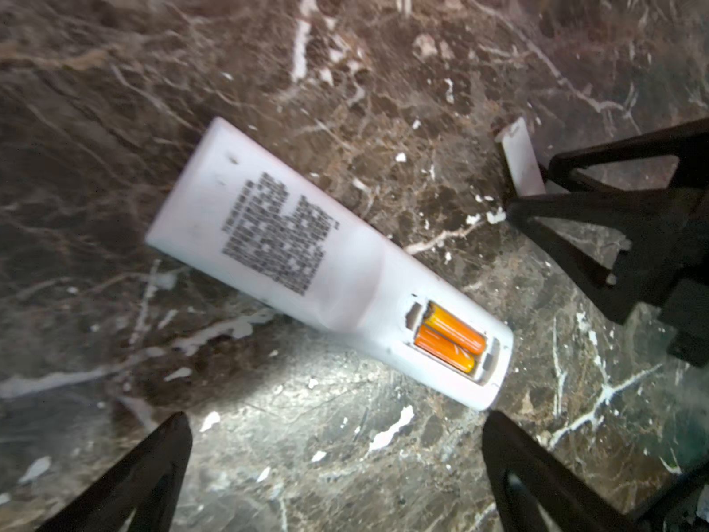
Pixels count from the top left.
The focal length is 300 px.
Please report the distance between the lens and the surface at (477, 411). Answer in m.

Looks like 0.196 m.

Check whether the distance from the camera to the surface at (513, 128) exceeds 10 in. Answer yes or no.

No

